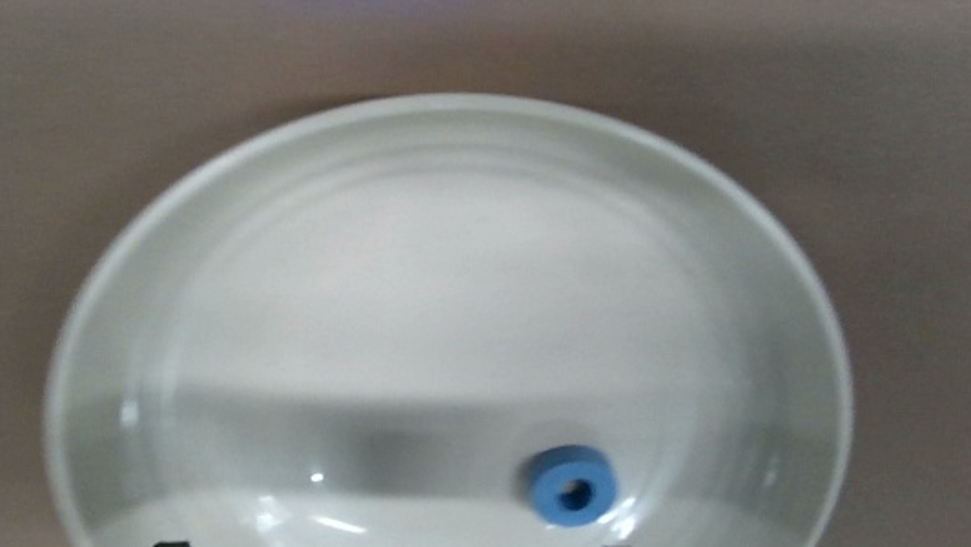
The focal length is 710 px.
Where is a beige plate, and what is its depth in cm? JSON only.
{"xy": [408, 216], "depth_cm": 16.6}
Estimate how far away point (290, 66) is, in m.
0.155
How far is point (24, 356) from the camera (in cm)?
18.8
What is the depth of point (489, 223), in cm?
16.7
